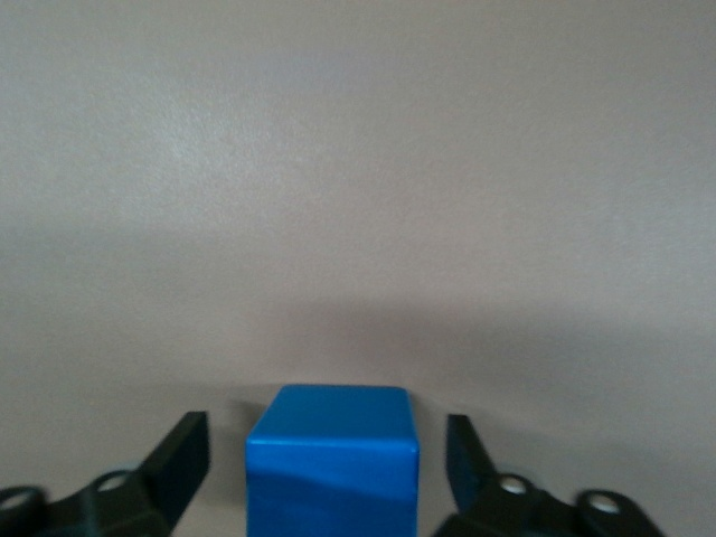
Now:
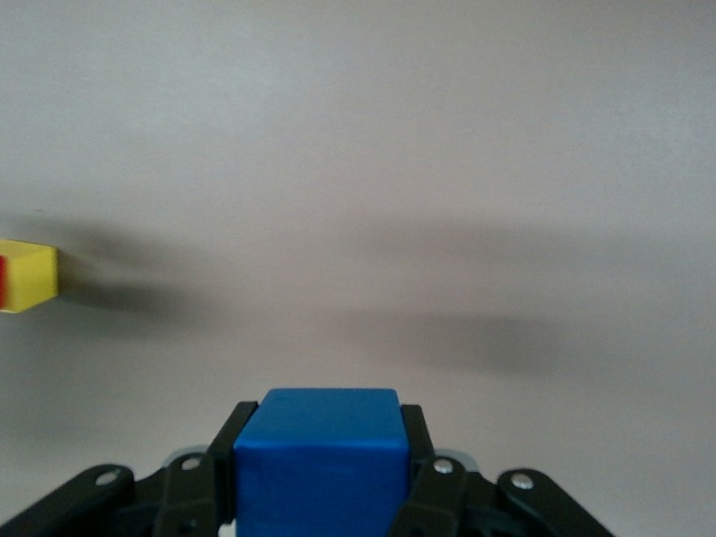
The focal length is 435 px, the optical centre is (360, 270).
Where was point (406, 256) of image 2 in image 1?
[157, 360]
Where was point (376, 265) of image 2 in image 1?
[91, 373]
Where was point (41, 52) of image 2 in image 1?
out of view
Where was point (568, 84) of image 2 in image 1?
[525, 19]
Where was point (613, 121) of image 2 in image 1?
[622, 107]
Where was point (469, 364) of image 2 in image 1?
out of view
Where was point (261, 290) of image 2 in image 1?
out of view
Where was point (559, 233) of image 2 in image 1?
[502, 343]
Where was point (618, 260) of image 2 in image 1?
[633, 418]
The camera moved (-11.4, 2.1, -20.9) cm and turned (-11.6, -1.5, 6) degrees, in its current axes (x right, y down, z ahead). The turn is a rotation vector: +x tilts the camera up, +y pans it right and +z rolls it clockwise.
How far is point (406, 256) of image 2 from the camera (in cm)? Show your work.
In image 1: (157, 360)
Lens distortion: small
Corrected for the turn = (157, 360) rotated by (11.6, 1.5, -6) degrees = (181, 290)
Shift in x = 181 - 406 = -225 px
Pixels from centre = 181 - 360 = -179 px
Depth = (focal length × move right - pixels from centre × move ahead) / shift = (435 × (-11.4) - (-179) × (-20.9)) / (-225) = (-4959 - 3741.1) / (-225) = -8700.1 / (-225) = 38.7 cm
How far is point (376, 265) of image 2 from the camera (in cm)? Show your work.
In image 1: (91, 373)
Lens distortion: small
Corrected for the turn = (91, 373) rotated by (11.6, 1.5, -6) degrees = (122, 308)
Shift in x = 122 - 376 = -254 px
Pixels from centre = 122 - 360 = -238 px
Depth = (focal length × move right - pixels from centre × move ahead) / shift = (435 × (-11.4) - (-238) × (-20.9)) / (-254) = (-4959 - 4974.2) / (-254) = -9933.2 / (-254) = 39.1 cm
